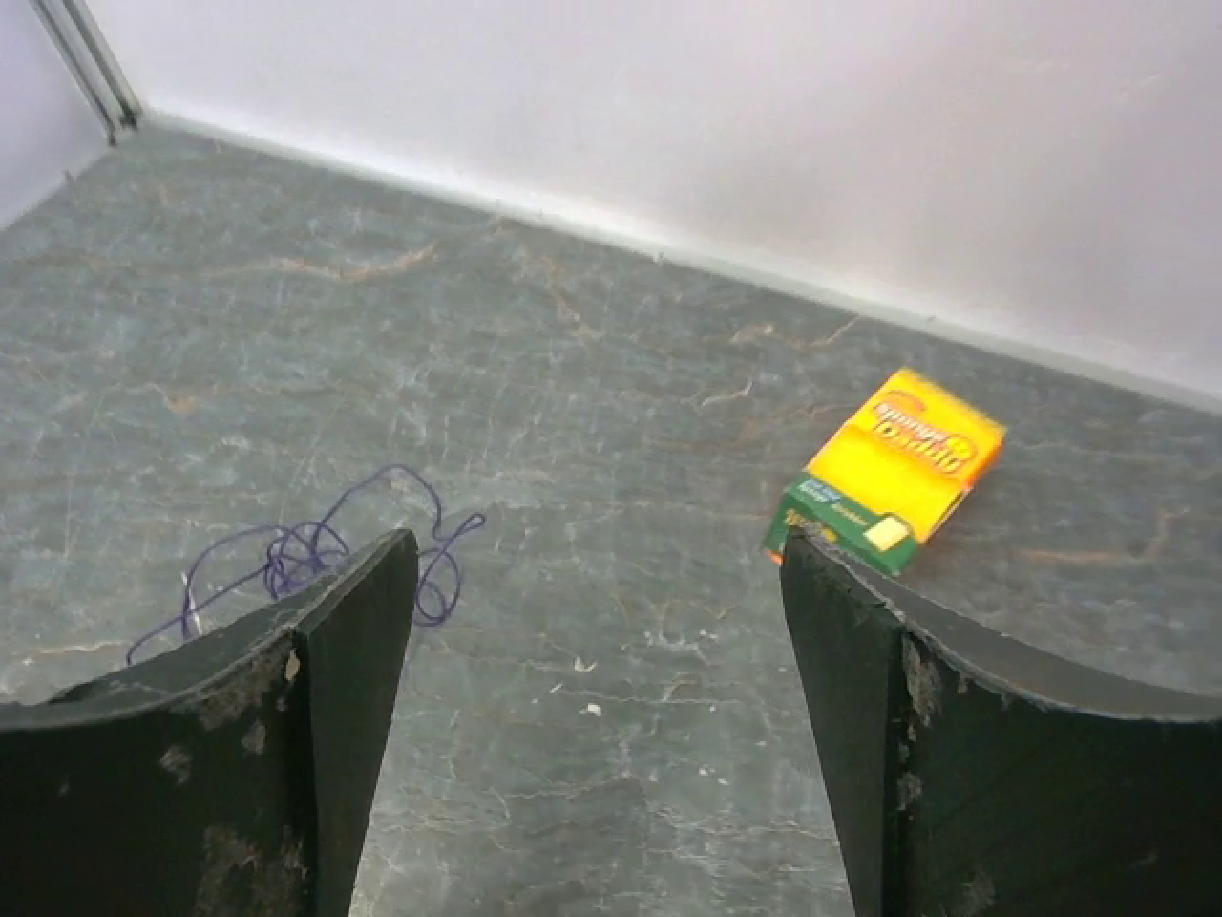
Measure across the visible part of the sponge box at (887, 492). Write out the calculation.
Real span ≈ 7.2 cm
Endpoints: (828, 442), (935, 532)
Span in the image = sqrt((935 - 828)^2 + (532 - 442)^2) = 140 px
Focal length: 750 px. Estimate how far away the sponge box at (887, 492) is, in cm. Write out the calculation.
Depth = focal length * real span / span in the image = 750 * 7.2 / 140 = 38.6 cm
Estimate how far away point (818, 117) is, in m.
0.497
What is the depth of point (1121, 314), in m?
0.523
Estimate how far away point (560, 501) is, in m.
0.469
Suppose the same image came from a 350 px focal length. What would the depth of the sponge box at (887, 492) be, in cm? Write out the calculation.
Depth = focal length * real span / span in the image = 350 * 7.2 / 140 = 18.0 cm
